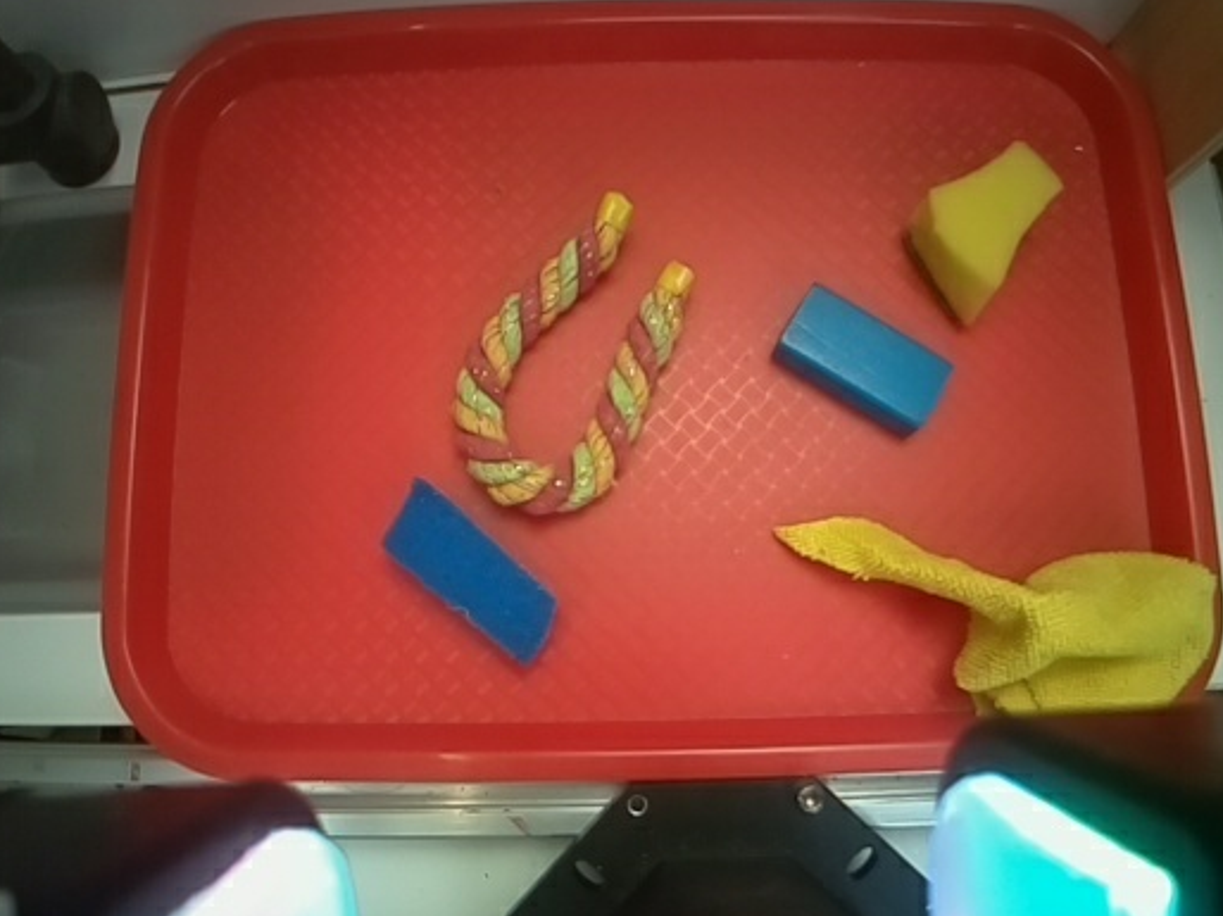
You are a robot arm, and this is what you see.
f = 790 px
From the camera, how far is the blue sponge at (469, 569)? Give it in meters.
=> roughly 0.264 meters
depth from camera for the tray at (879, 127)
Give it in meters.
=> roughly 0.301 meters
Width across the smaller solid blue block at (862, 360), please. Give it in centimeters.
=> roughly 3.2 centimeters
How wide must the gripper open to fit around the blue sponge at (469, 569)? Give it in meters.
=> roughly 0.028 meters
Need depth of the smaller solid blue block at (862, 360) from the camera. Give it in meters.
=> roughly 0.280 meters
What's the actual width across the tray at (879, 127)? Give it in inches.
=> roughly 15.5 inches
